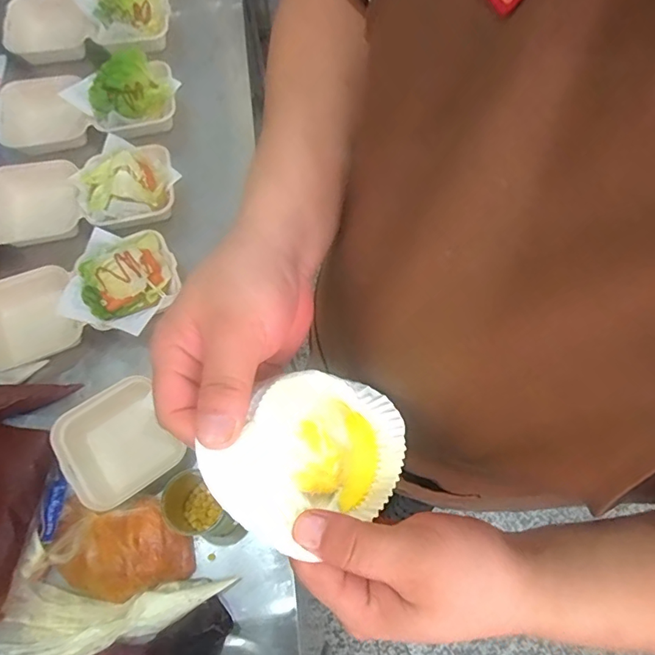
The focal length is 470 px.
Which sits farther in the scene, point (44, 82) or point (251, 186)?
point (44, 82)

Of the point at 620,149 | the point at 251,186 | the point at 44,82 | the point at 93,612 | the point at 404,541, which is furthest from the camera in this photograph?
the point at 44,82

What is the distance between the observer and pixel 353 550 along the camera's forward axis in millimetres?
217

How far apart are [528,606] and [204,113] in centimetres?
92.2

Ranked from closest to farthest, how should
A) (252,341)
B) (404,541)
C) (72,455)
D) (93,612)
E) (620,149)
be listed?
(620,149) < (404,541) < (252,341) < (93,612) < (72,455)

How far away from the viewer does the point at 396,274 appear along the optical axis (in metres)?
0.275

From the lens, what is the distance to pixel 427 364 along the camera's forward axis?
27.6cm

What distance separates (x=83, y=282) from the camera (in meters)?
0.734

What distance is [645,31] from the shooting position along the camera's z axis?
0.525ft

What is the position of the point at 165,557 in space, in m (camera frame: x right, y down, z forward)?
(-0.198, 0.284, 0.556)

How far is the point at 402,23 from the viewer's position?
0.815 feet

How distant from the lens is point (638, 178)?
6.88 inches

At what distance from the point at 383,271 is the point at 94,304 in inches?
22.71

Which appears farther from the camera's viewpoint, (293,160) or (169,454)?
(169,454)

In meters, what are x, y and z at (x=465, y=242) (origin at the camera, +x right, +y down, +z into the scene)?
(0.067, -0.040, 0.233)

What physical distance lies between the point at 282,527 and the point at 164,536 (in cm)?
41.2

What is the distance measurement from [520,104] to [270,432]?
0.615ft

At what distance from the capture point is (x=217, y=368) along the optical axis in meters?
0.244

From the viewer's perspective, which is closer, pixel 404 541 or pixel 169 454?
pixel 404 541

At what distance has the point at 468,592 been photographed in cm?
21.6

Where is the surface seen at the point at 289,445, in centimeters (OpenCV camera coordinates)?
(-2.0, 6.5, 25.0)

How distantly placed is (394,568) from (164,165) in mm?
781

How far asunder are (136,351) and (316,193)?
1.756 ft
